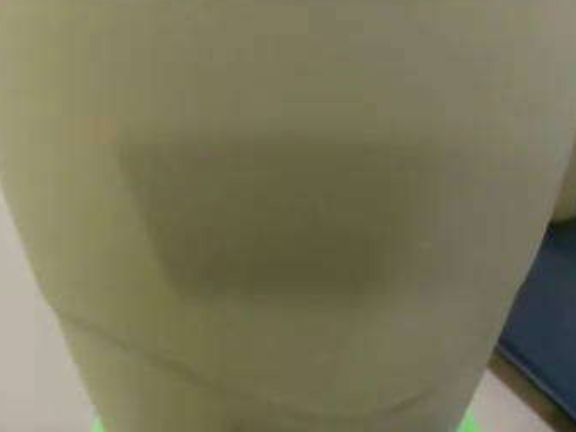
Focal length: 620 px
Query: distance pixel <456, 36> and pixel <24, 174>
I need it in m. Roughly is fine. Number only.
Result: 0.04
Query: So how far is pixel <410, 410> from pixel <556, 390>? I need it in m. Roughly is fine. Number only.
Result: 0.23
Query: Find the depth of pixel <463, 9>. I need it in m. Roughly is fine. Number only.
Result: 0.04
